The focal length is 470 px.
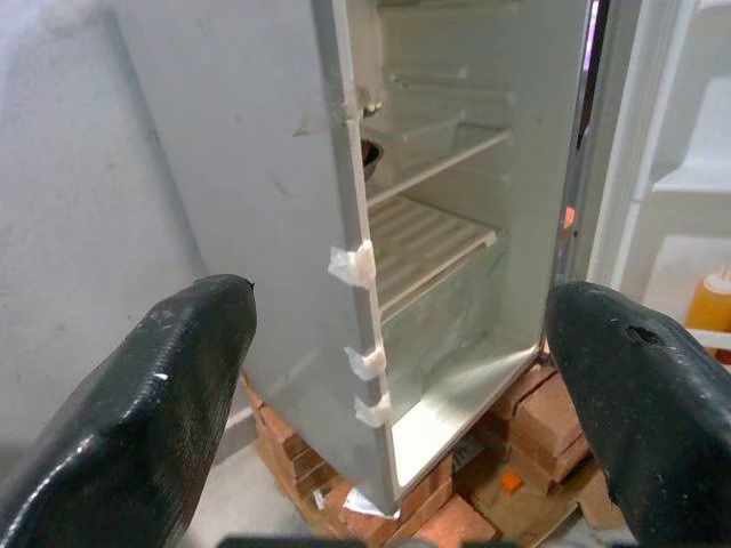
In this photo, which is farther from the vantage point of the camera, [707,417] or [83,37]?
[83,37]

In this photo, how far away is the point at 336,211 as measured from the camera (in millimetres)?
388

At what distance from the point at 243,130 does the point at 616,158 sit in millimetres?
489

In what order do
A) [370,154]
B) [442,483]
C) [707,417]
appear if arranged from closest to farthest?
[707,417]
[370,154]
[442,483]

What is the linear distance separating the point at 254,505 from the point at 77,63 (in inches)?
33.21

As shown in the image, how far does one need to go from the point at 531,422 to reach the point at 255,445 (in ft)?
2.00

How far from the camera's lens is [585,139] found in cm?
64.8

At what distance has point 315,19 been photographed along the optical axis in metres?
0.30

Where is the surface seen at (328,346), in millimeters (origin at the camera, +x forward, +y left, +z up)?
(526, 50, -80)

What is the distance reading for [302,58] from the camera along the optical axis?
0.33m

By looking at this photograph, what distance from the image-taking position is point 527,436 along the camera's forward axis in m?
0.86

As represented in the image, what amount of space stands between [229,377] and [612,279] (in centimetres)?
67.5

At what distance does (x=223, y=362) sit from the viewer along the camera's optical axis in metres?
0.08

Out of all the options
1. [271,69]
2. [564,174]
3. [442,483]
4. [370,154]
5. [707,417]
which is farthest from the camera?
[442,483]

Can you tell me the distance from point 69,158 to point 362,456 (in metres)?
0.58

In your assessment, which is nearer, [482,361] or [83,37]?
[83,37]

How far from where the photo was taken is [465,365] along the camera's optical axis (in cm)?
86.2

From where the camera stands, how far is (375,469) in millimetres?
617

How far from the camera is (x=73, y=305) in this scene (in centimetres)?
72.0

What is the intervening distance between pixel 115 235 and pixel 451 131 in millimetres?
536

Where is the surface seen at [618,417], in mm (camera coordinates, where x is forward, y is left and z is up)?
(74, -39, -23)

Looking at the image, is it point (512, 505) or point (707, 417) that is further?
point (512, 505)

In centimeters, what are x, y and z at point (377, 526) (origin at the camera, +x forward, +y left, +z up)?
(70.1, -0.8, -38.3)
